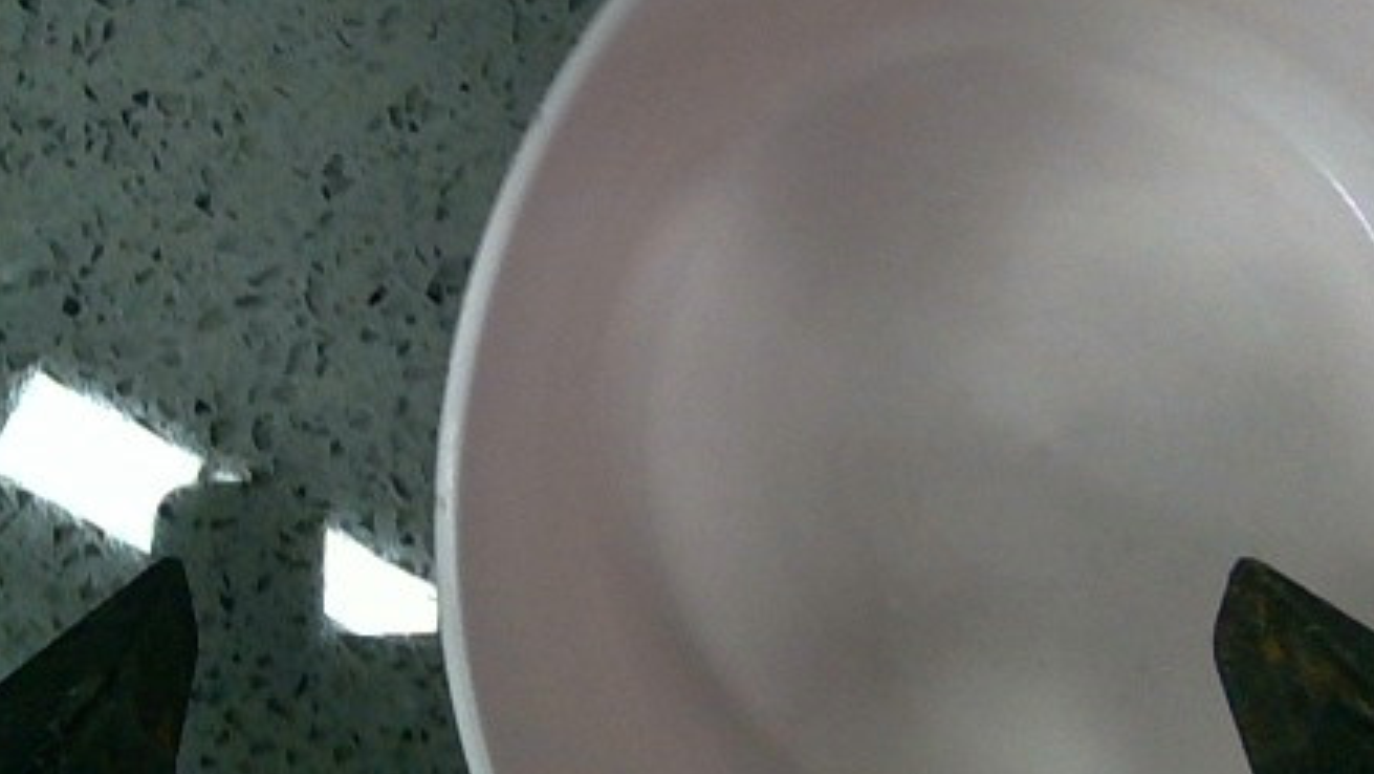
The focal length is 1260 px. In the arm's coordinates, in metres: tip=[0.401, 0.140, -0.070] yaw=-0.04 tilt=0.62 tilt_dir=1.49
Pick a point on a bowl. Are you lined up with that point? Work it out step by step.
Bowl: pixel (1017, 423)
Going straight down, the gripper lands at: (642, 558)
Error right in the picture: about 0.038 m
Error up in the picture: about 0.015 m
Picture right, in the arm's axes = (cos(yaw), sin(yaw)) = (cos(-0.04), sin(-0.04)) = (0.999, -0.040)
Picture up, in the arm's axes = (-sin(yaw), cos(yaw)) = (0.040, 0.999)
Move = error right * picture right + error up * picture up = 0.038 * (0.999, -0.040) + 0.015 * (0.040, 0.999) = (0.039, 0.013) m
Target = tip + move = (0.401, 0.140) + (0.039, 0.013) = (0.440, 0.153) m
Length of the move = sqrt(0.039^2 + 0.013^2) = 0.041 m
Lined up (within 0.02 m)? 0.041 >= 0.02, so no
